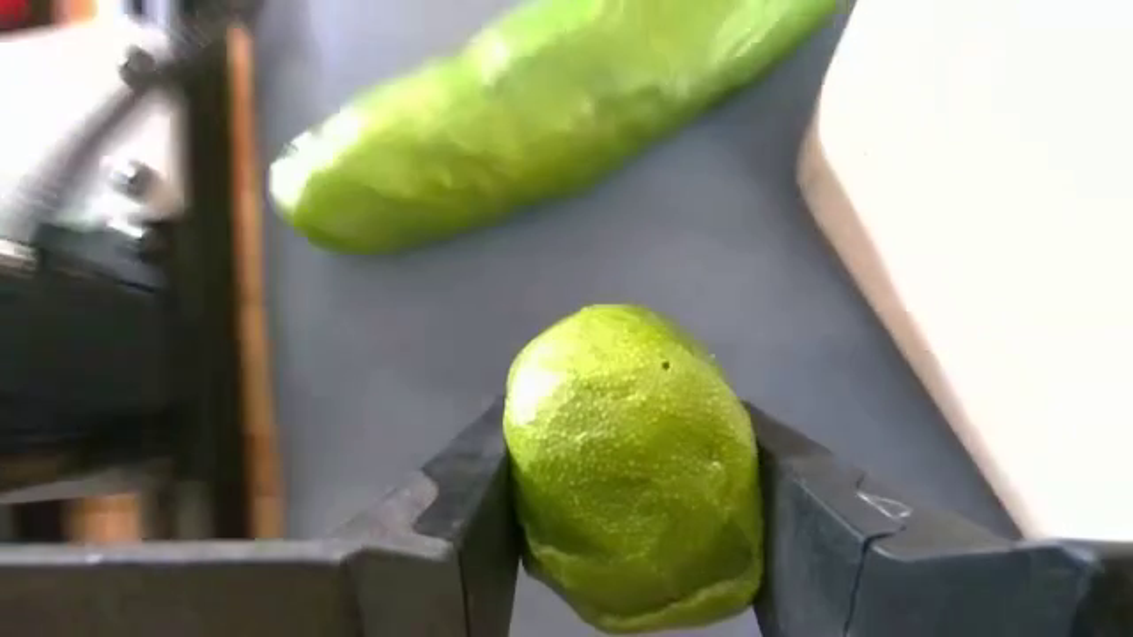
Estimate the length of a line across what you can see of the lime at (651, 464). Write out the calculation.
Real size ≈ 3.4 cm
Edge pixels: (513, 484), (755, 450)
Size in the image = √((755 − 513)² + (484 − 450)²) = 244 px
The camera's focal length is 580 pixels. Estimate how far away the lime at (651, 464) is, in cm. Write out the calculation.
Depth = focal length × real size / size in the image = 580 × 3.4 / 244 = 8.1 cm
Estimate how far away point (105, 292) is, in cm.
12.0
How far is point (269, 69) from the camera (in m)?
0.161
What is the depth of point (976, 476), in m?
0.134
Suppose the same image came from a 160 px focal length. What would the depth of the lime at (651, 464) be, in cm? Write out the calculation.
Depth = focal length × real size / size in the image = 160 × 3.4 / 244 = 2.2 cm
